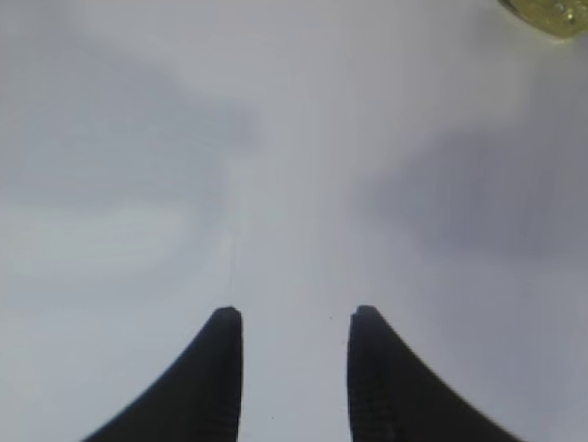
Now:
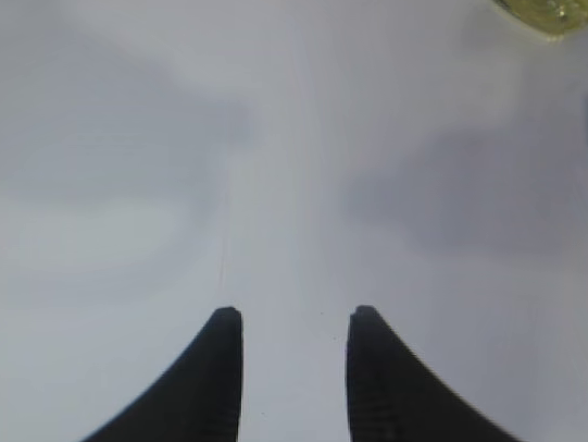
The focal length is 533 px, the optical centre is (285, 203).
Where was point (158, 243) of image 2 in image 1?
[168, 248]
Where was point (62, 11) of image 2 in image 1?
[73, 20]
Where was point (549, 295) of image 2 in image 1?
[560, 299]
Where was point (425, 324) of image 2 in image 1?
[435, 329]
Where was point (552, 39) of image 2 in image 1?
[560, 42]
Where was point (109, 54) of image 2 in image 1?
[119, 62]
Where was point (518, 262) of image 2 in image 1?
[529, 266]
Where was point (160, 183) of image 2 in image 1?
[170, 189]
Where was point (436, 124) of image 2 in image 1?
[444, 128]
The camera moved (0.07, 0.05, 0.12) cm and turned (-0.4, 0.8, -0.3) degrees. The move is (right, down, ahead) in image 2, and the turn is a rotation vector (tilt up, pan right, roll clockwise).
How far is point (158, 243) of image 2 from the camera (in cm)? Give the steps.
In image 1: (168, 248)
Lens distortion: small
Corrected for the turn = (168, 248) rotated by (0.4, -0.8, 0.3) degrees = (160, 244)
Shift in x = 160 - 158 = 2 px, too small to triangulate
Estimated depth: about 26.3 cm
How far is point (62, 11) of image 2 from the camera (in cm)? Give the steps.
In image 1: (73, 20)
Lens distortion: small
Corrected for the turn = (73, 20) rotated by (0.4, -0.8, 0.3) degrees = (65, 14)
Shift in x = 65 - 62 = 3 px, too small to triangulate
Estimated depth: about 25.5 cm
